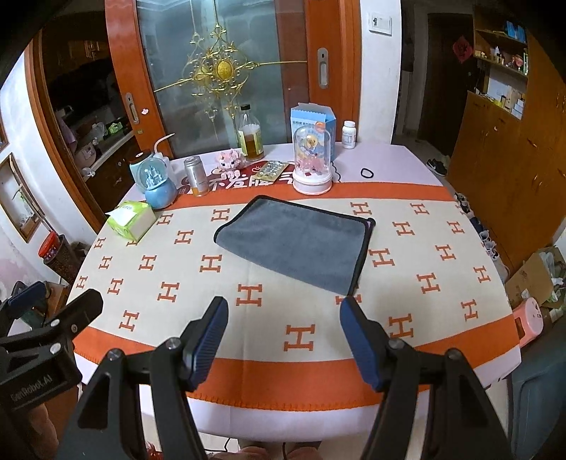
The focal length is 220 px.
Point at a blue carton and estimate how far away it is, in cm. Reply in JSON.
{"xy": [309, 114], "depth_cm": 54.2}
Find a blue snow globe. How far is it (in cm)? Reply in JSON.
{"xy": [160, 192], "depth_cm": 53.8}
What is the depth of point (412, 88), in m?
2.126
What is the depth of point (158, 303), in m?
0.373
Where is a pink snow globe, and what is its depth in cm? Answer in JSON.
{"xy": [311, 141], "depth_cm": 46.4}
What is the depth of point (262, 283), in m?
0.394
